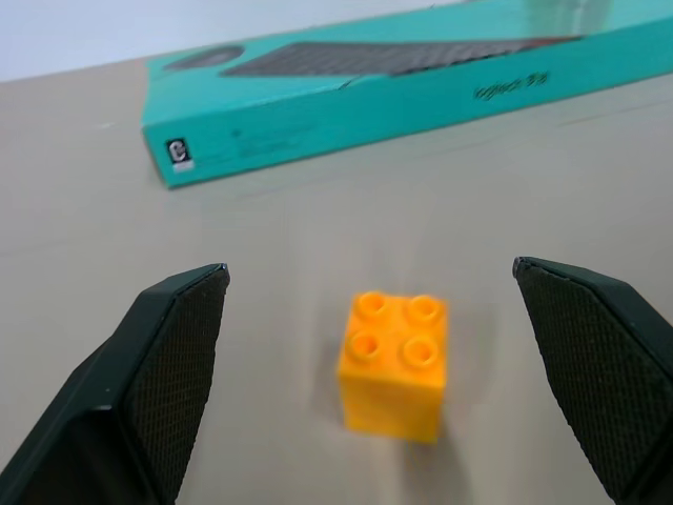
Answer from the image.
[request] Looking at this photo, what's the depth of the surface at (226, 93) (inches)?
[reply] 9.9
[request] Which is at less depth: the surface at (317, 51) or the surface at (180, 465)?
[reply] surface at (180, 465)
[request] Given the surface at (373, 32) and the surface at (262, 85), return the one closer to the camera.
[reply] surface at (262, 85)
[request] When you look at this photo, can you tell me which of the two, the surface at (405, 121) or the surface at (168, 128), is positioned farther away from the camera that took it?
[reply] surface at (405, 121)
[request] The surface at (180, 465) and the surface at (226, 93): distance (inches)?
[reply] 9.0
